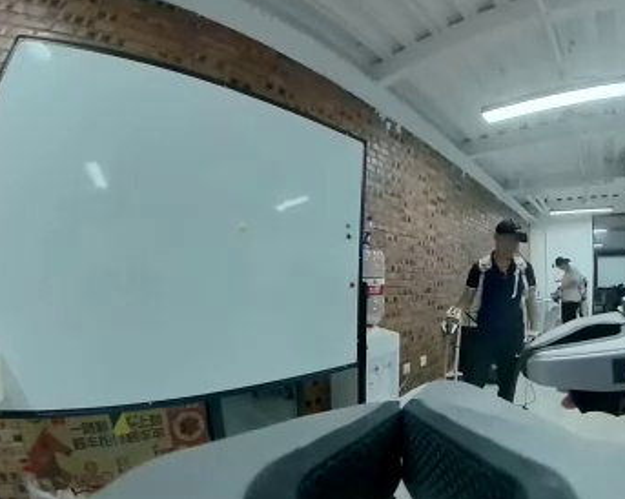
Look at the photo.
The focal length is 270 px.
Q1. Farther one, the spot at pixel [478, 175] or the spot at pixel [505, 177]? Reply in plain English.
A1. The more distant is the spot at pixel [505, 177].

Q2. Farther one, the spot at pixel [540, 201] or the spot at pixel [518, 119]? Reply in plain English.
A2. The more distant is the spot at pixel [540, 201].

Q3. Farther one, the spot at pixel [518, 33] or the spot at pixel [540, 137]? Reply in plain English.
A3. The more distant is the spot at pixel [540, 137].

